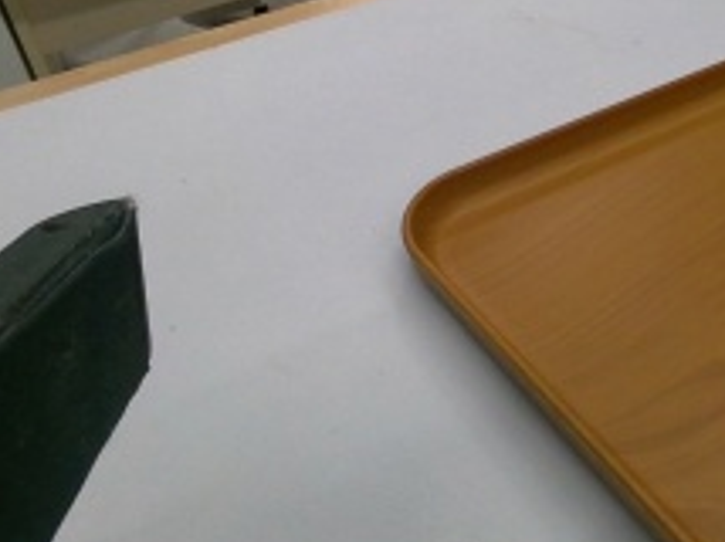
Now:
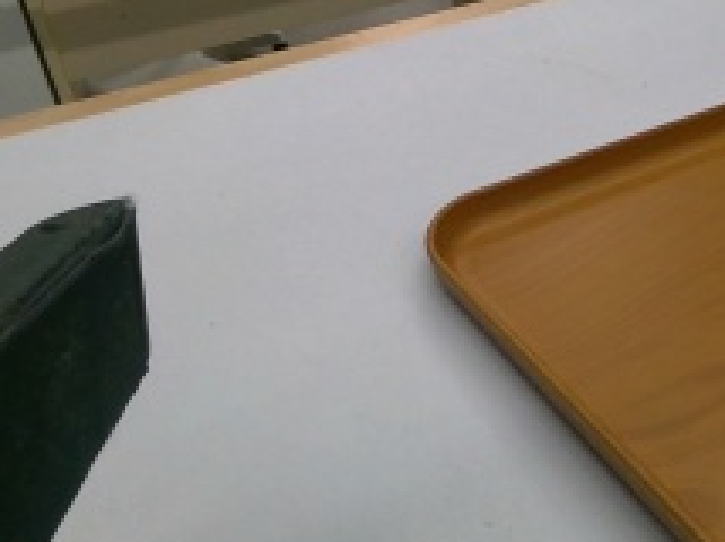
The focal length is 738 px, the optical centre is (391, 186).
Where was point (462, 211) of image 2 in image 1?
[441, 193]
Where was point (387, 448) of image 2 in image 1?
[362, 469]
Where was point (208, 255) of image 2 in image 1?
[169, 250]
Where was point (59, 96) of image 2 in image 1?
[33, 71]
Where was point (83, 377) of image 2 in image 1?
on the gripper
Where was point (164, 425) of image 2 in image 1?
[118, 448]
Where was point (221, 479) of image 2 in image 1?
[180, 511]
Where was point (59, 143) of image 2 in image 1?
[13, 129]
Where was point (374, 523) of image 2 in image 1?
out of view
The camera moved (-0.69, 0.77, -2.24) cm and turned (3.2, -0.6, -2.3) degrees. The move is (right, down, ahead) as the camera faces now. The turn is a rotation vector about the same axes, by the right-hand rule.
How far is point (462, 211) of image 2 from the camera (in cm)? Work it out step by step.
Match in image 1: (441, 193)
Lens distortion: small
Corrected for the turn = (441, 193) rotated by (-3.2, 0.6, 2.3) degrees = (448, 236)
Disparity in y = 236 - 211 = 25 px
Pixels from centre = 236 - 186 = 50 px
Depth = (focal length × move down - pixels from centre × move ahead) / disparity = (738 × 0.77 - 50 × (-2.24)) / 25 = (568.26 - (-112)) / 25 = 680.26 / 25 = 27.2 cm
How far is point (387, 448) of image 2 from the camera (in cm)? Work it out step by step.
Match in image 1: (362, 469)
Lens distortion: small
Corrected for the turn = (362, 469) rotated by (-3.2, 0.6, 2.3) degrees = (357, 516)
Disparity in y = 516 - 448 = 68 px
Pixels from centre = 516 - 186 = 330 px
Depth = (focal length × move down - pixels from centre × move ahead) / disparity = (738 × 0.77 - 330 × (-2.24)) / 68 = (568.26 - (-739.2)) / 68 = 1307.46 / 68 = 19.2 cm
